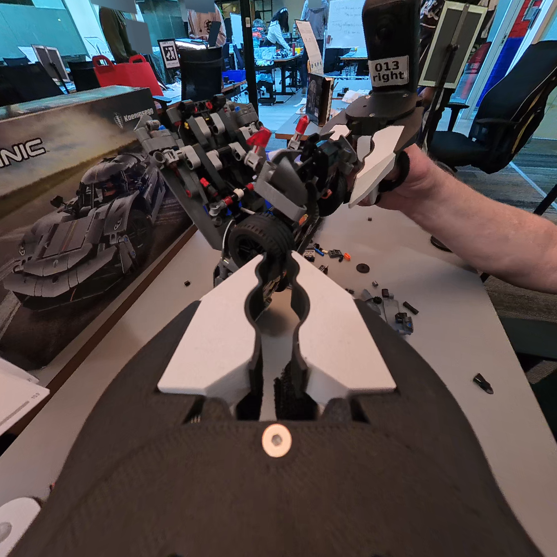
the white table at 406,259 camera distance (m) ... 0.458
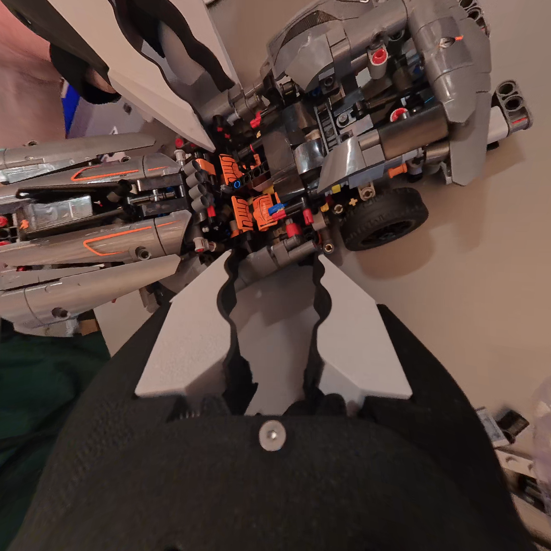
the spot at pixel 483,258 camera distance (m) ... 0.123
